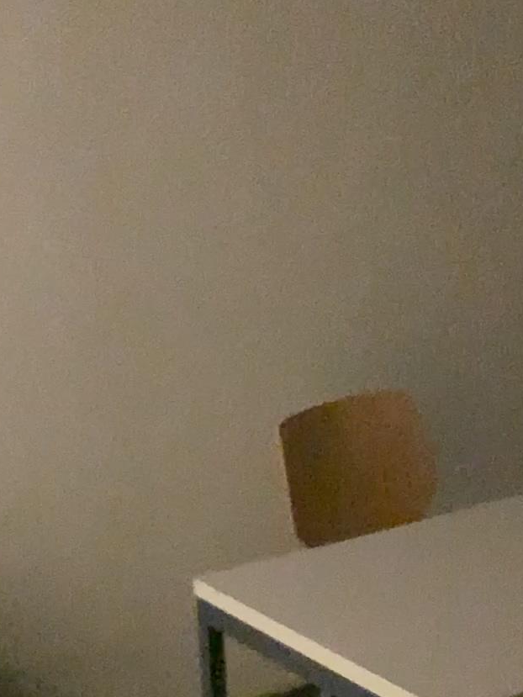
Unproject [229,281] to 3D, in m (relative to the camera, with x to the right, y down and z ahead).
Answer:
(-0.07, -0.15, 3.03)

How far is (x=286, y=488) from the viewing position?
110 inches

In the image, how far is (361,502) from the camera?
9.13 ft

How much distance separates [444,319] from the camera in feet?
11.3

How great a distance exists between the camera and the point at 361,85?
10.4 feet

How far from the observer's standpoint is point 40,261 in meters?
2.73

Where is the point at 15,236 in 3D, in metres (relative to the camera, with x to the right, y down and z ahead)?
(-0.48, -0.22, 2.69)

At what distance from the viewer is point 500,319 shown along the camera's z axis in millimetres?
3555

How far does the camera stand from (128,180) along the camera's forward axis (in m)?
2.83

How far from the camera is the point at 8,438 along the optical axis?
9.00 ft

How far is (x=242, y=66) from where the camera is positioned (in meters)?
2.97
